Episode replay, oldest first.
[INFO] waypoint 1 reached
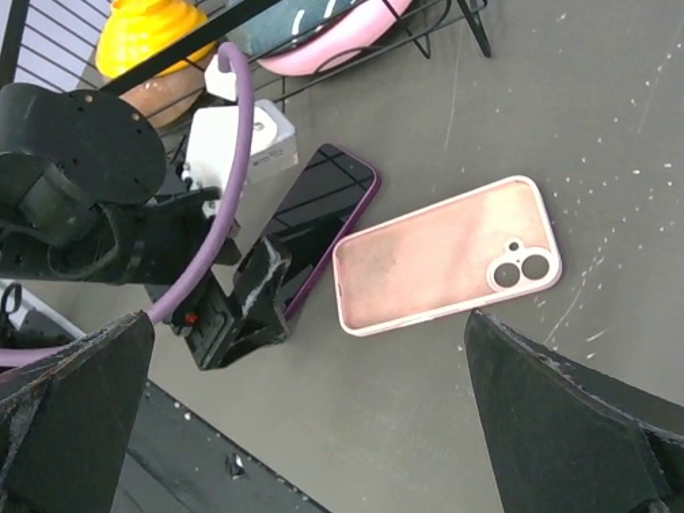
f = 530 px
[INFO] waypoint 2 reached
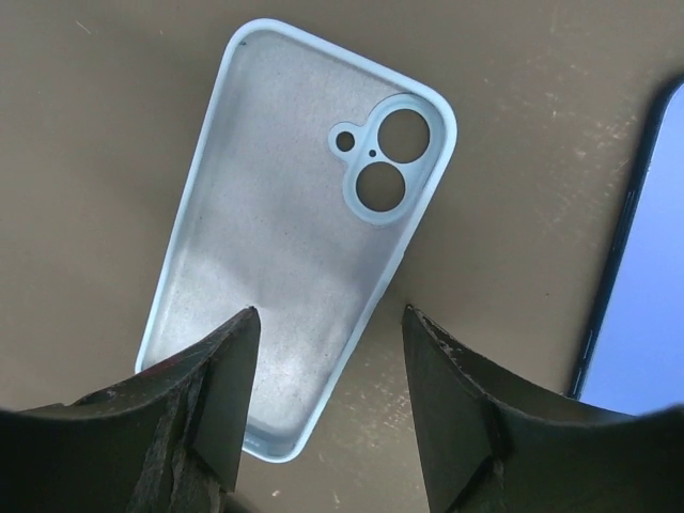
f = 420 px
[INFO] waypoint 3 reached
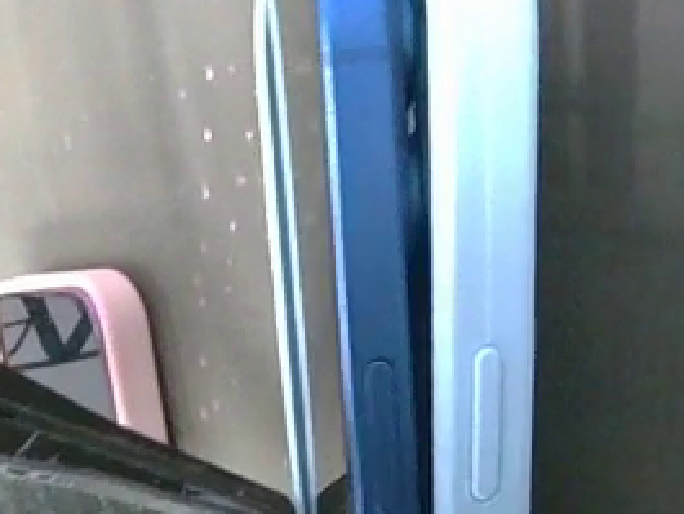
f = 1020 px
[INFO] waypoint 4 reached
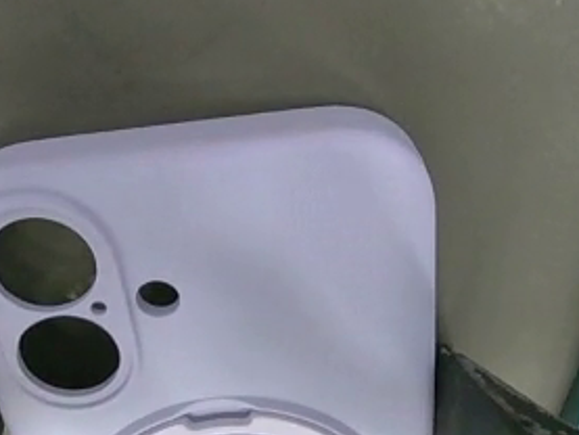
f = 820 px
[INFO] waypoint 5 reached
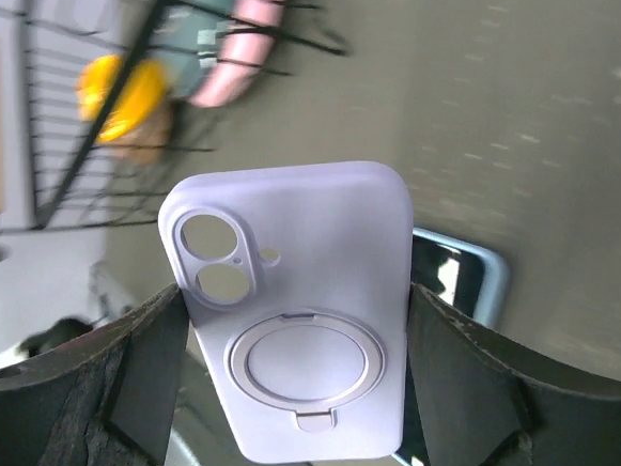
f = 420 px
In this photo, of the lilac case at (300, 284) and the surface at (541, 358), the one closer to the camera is the surface at (541, 358).
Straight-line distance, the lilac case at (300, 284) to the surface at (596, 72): nineteen centimetres.
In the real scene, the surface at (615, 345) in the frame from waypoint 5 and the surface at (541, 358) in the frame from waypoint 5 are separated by fifteen centimetres, point to point.
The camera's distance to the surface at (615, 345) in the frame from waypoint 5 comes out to twenty centimetres.
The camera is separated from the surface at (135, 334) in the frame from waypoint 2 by eighteen centimetres.
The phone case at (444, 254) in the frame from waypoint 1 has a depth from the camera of thirty-six centimetres.
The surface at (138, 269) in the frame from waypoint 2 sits seventeen centimetres from the camera.
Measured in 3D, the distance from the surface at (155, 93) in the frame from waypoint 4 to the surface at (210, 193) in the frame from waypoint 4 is two centimetres.
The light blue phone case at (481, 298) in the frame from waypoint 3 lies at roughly eleven centimetres from the camera.
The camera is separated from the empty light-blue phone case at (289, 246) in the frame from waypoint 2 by fifteen centimetres.
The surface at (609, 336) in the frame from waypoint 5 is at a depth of twenty centimetres.
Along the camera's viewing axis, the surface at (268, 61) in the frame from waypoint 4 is twelve centimetres out.
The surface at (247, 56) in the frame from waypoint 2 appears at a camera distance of thirteen centimetres.
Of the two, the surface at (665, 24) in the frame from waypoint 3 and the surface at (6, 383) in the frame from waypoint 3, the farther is the surface at (6, 383) in the frame from waypoint 3.
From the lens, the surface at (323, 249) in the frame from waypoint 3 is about twelve centimetres away.
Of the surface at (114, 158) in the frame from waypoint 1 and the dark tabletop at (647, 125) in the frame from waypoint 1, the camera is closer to the surface at (114, 158) in the frame from waypoint 1.
